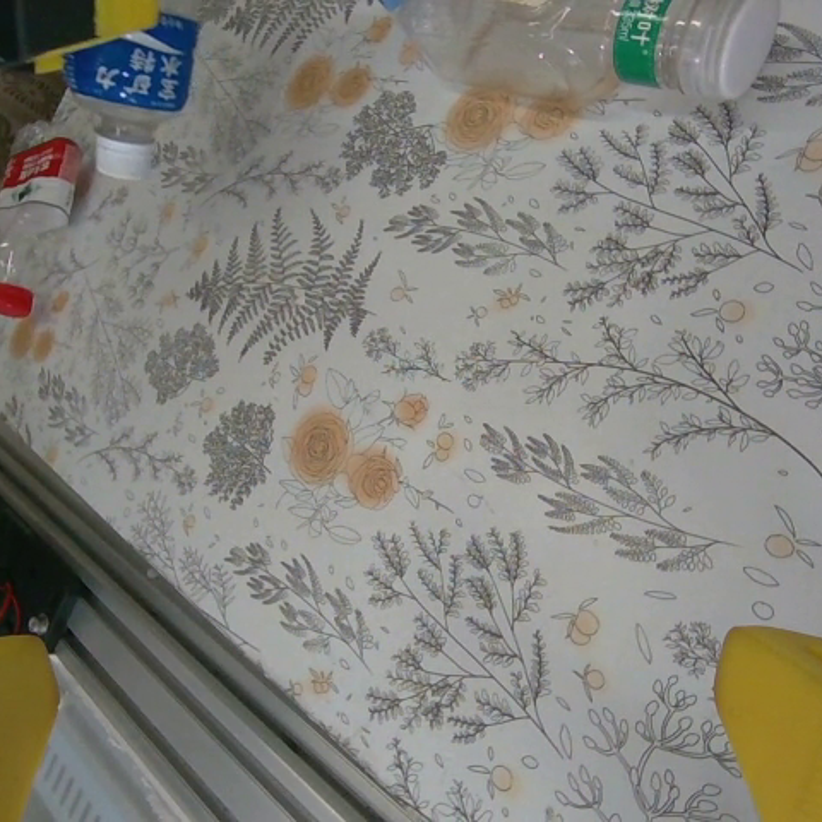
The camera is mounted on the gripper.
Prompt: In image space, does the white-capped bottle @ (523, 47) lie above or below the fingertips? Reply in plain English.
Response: In the image, the white-capped bottle @ (523, 47) is above the fingertips.

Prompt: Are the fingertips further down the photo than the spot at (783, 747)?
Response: No.

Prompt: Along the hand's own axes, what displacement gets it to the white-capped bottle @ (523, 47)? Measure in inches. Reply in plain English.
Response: Roughly 2.5 in to the right, 3.7 in up and 10.2 in forward.

